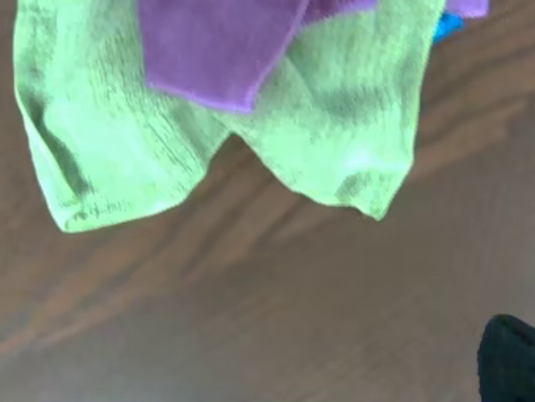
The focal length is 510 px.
lateral gap from the gripper to the green cloth seen at (x=125, y=142) (millimeters; use signs: + is right): -59
forward gap from the gripper tips along the tool axis to the green cloth seen at (x=125, y=142) (millimeters): 196
